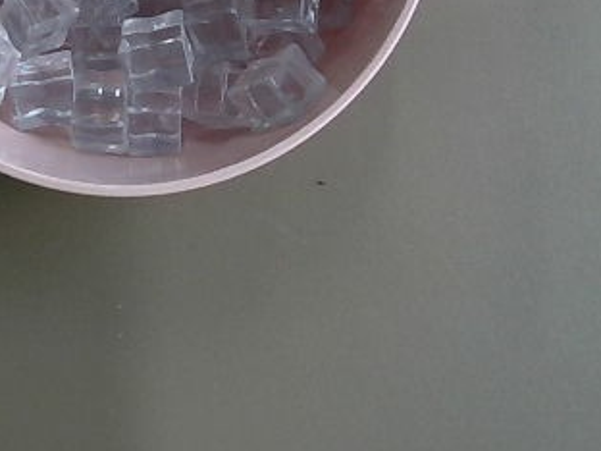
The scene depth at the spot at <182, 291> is 37.1 cm.
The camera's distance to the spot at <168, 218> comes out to 37.0 cm.
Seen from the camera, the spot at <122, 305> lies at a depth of 36.9 cm.
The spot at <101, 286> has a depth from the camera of 36.8 cm.
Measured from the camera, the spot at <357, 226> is 37.7 cm away.
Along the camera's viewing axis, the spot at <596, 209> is 38.6 cm out.
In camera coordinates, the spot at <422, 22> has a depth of 37.8 cm.
